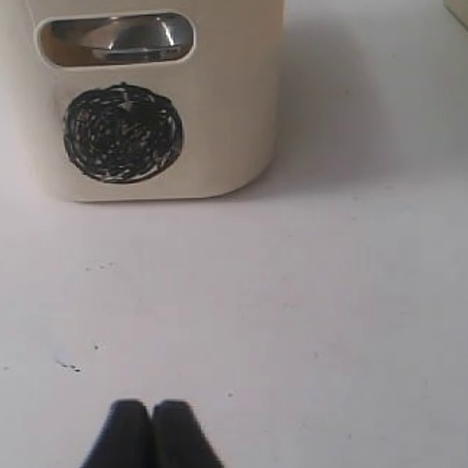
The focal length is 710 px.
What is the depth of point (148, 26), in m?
0.375
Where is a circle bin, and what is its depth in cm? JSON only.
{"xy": [230, 109], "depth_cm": 38.2}
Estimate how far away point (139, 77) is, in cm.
36.6
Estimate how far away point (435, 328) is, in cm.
32.6
